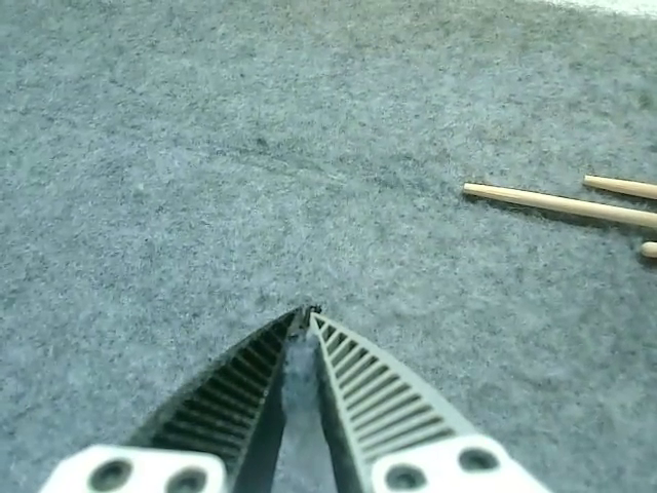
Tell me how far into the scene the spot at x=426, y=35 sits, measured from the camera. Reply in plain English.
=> Close to 0.246 metres.
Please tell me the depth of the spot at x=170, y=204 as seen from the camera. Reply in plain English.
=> About 0.212 metres.
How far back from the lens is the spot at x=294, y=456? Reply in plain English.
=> About 0.151 metres from the camera.
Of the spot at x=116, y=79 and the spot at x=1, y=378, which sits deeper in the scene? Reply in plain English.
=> The spot at x=116, y=79 sits farther back.
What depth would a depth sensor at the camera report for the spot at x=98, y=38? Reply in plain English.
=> I'd say 0.278 metres.
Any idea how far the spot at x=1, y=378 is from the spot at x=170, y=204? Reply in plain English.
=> Somewhere around 0.095 metres.
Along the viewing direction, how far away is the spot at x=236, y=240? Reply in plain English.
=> Roughly 0.198 metres from the viewpoint.
